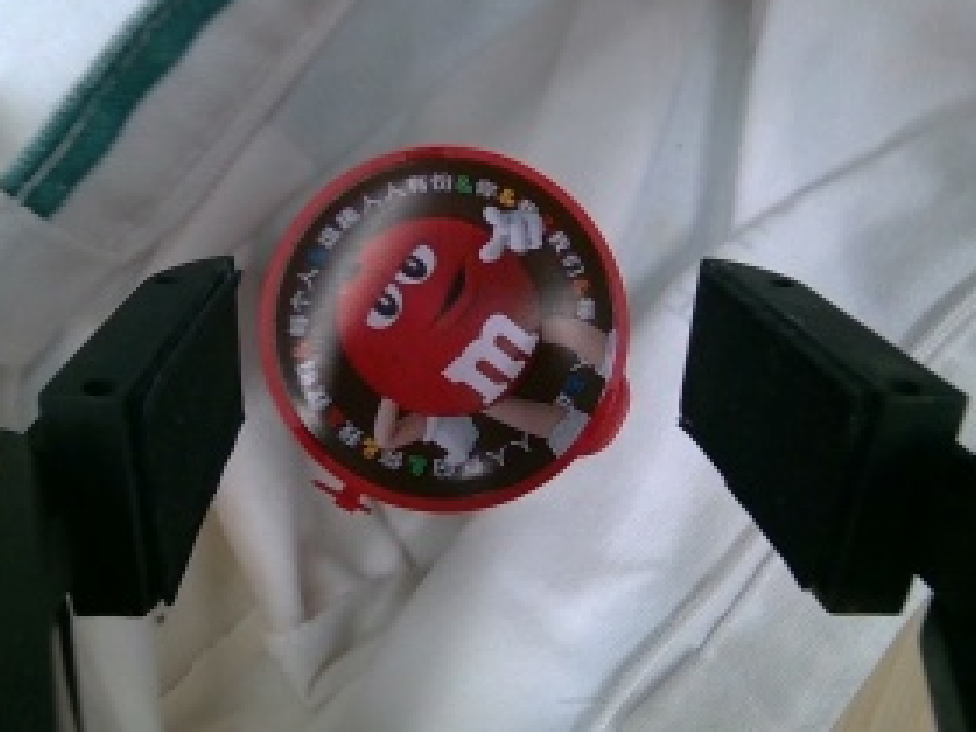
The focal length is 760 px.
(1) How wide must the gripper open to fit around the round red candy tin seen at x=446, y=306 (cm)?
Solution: 6.3
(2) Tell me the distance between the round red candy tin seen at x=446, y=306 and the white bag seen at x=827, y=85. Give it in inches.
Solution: 5.3
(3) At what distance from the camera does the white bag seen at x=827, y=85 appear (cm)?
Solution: 19.6
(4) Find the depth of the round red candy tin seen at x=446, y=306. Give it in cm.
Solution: 13.1
